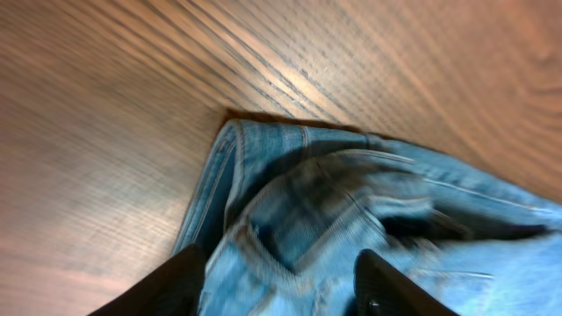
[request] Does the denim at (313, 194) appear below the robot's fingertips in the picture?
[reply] no
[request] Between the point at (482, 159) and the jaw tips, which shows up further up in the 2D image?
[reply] the point at (482, 159)
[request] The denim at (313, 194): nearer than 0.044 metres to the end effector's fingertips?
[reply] no
